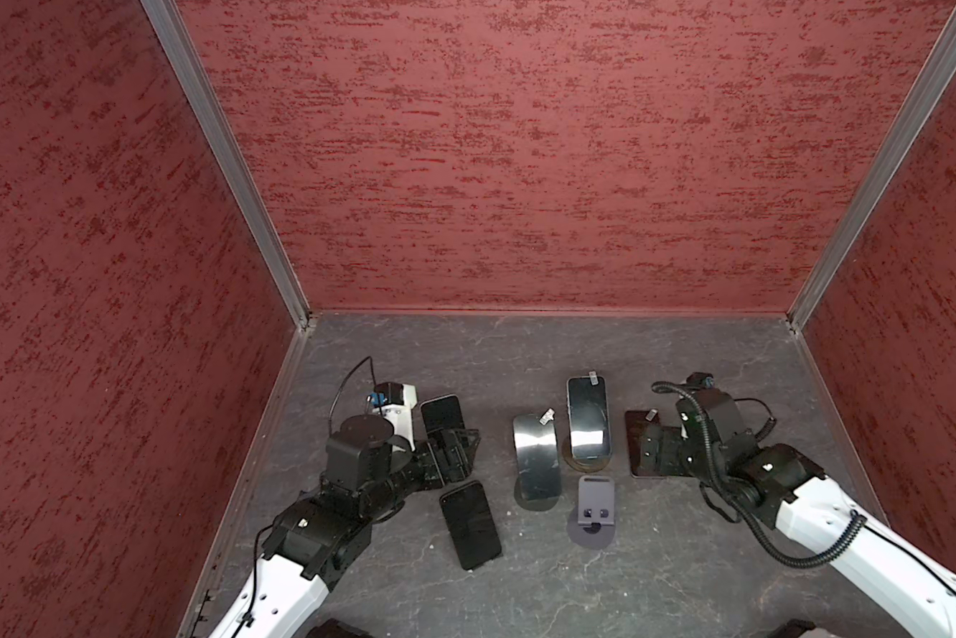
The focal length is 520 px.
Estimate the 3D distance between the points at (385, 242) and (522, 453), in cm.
55.1
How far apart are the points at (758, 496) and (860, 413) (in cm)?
66.0
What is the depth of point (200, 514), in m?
0.908
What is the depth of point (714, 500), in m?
0.951
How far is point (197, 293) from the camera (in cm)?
88.3
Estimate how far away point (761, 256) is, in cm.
114.0
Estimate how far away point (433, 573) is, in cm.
86.2
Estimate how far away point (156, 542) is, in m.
0.792
